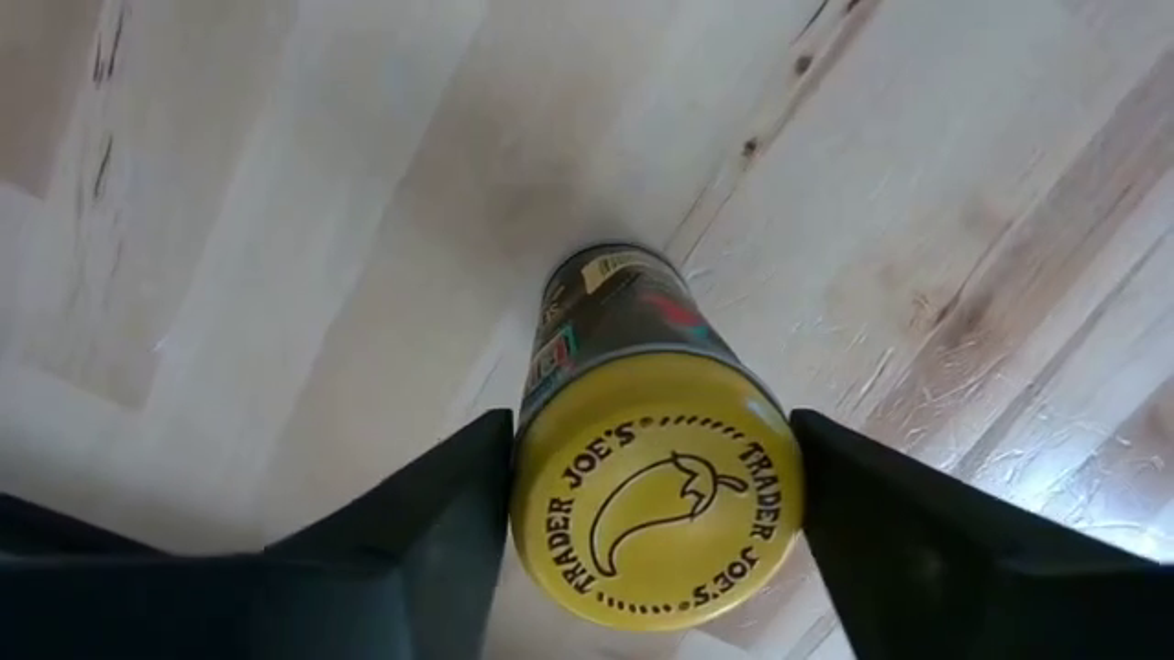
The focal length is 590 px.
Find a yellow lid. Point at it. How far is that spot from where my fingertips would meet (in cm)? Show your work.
Where the fingertips would meet: at (656, 434), depth ≈ 10.9 cm
Yellow lid: at (657, 503), depth ≈ 9.2 cm
Forward = object depth − fingertip depth = 9.2 − 10.9 = -1.7 cm
Right of the fingertips ≈ -0.1 cm
Down from the fingertips ≈ 0.8 cm
Straight-line distance = √(forward² + right² + down²) = √((-1.7)² + (-0.1)² + 0.8²) = 1.9 cm
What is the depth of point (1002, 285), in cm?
20.0
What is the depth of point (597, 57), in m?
0.171
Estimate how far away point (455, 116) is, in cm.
17.4
